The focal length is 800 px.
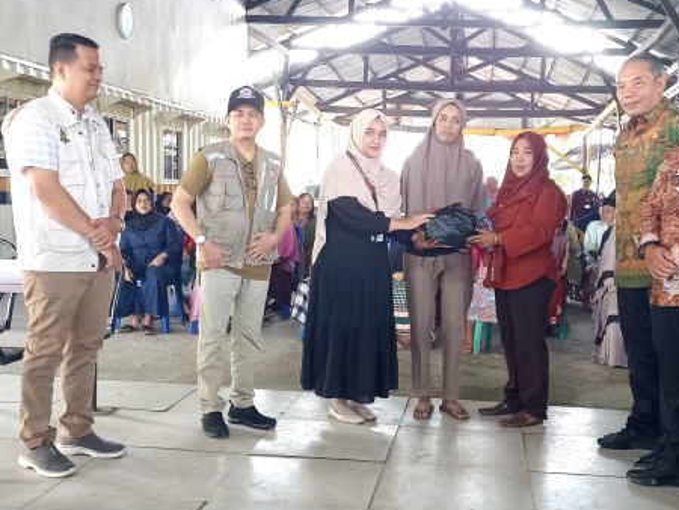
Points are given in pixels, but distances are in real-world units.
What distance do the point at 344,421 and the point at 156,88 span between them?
7.95 m

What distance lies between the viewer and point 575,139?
24.0 meters

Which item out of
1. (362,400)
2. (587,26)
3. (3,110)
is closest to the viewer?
(362,400)

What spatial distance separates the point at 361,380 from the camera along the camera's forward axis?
3.54 m

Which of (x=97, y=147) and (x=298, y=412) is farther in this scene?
(x=298, y=412)

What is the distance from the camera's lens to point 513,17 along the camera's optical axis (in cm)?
1438

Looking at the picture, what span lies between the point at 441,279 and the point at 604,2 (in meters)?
9.23

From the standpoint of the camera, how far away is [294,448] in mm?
3268

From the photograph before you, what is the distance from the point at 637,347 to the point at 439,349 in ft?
7.89

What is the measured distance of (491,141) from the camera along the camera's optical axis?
24689 mm

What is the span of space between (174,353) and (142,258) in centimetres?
103

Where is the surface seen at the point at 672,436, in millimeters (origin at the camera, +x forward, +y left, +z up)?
(2862, -1214, -663)

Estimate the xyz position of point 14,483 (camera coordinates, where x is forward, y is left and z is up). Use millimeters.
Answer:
(2862, 1145, -808)

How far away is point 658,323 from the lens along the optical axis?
2.77m

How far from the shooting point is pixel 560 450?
10.8ft

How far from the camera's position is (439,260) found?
3.63 metres

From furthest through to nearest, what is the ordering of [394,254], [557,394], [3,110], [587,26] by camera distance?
[587,26] > [3,110] > [394,254] > [557,394]

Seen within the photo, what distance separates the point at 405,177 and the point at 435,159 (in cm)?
19

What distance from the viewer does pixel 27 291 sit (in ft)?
9.42

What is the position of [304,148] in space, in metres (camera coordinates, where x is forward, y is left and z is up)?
(22.82, 0.98, 2.98)

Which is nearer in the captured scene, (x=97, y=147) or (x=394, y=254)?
(x=97, y=147)

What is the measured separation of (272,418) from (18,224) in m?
1.37

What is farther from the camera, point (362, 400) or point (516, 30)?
point (516, 30)
